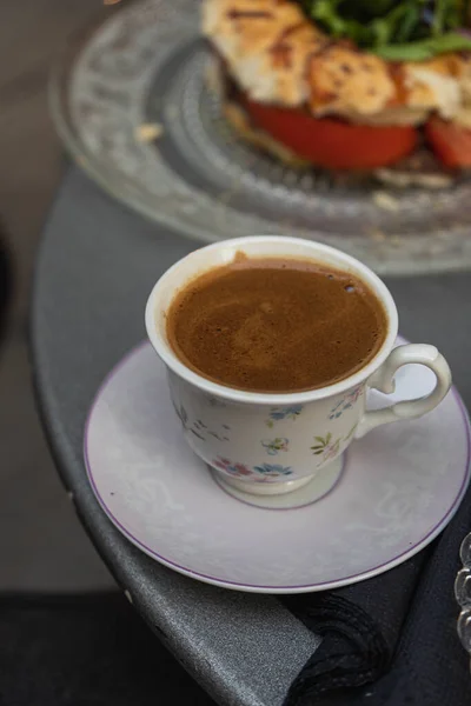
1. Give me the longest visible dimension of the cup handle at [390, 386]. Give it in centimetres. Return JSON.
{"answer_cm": 3.3}
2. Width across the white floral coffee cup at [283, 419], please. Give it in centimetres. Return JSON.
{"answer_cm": 7.1}
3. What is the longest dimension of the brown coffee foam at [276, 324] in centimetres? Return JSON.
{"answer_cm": 6.2}
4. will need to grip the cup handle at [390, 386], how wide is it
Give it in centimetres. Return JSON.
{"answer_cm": 1.8}
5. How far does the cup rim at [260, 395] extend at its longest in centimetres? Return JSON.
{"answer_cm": 6.6}
